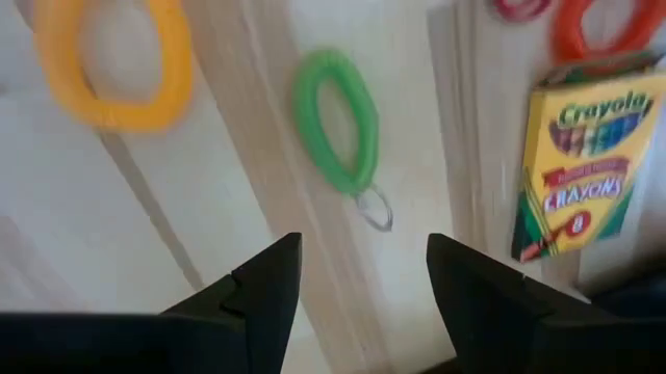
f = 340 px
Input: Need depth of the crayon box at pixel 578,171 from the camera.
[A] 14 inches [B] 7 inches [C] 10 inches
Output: [B]
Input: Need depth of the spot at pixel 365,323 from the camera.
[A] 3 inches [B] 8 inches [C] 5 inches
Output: [B]
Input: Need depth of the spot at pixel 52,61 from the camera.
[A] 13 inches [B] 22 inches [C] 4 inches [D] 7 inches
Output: [C]
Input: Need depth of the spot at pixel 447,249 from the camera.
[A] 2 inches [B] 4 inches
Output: [B]
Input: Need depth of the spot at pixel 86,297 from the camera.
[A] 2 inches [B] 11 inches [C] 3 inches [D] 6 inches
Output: [D]
